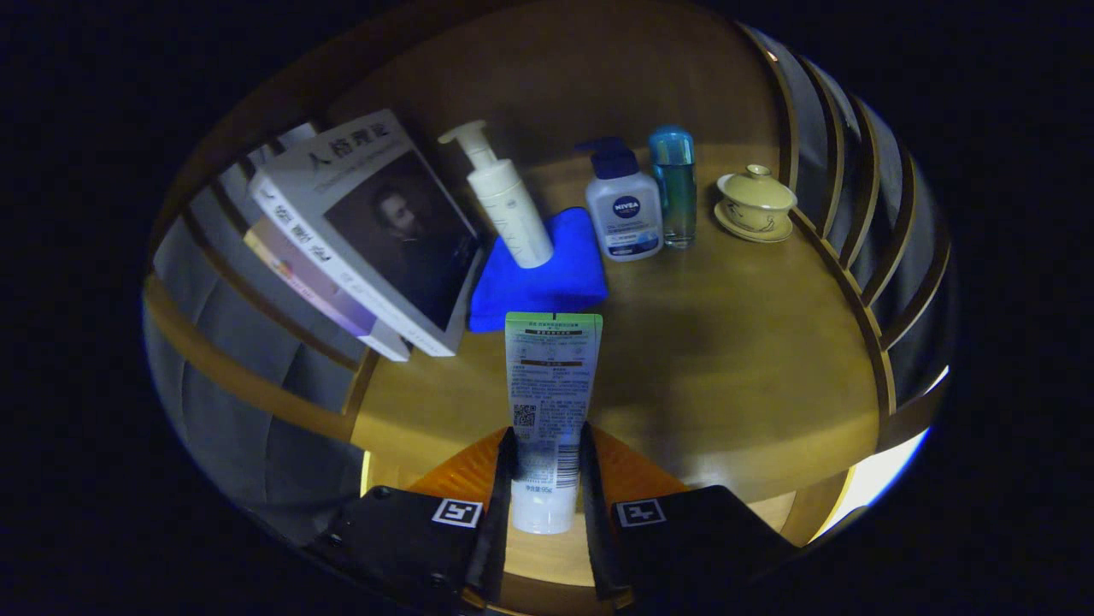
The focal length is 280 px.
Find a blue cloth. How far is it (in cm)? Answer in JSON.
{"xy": [556, 287], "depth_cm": 24.8}
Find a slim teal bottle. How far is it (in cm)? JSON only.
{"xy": [670, 139], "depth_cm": 15.0}
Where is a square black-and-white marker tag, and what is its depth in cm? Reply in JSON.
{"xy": [457, 512], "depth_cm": 5.8}
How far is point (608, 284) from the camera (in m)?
0.26
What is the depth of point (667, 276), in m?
0.24
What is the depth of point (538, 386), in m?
0.12
